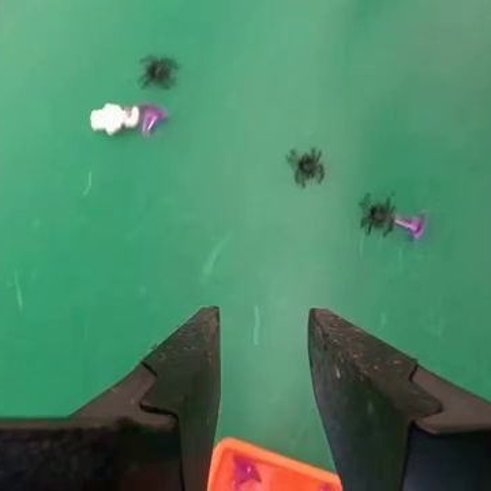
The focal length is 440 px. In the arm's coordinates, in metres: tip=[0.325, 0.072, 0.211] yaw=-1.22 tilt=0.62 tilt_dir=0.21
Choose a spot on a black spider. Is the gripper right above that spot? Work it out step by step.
Black spider: at (306, 162)
Where the gripper would land: (213, 355)
Gap right in the image ≈ 0.074 m
Gap up in the image ≈ 0.151 m
Image right, in the arm's axes = (cos(yaw), sin(yaw)) = (cos(-1.22), sin(-1.22)) = (0.344, -0.939)
Image up, in the arm's axes = (-sin(yaw), cos(yaw)) = (0.939, 0.344)
Move = gap right × image right + gap up × image up = 0.074 × (0.344, -0.939) + 0.151 × (0.939, 0.344) = (0.167, -0.018) m
New position = tip + move = (0.325, 0.072) + (0.167, -0.018) = (0.492, 0.054) m
Distance to move = √(0.167² + (-0.018)²) = 0.168 m
Lined up (within 0.02 m)? 0.168 ≥ 0.02, so no
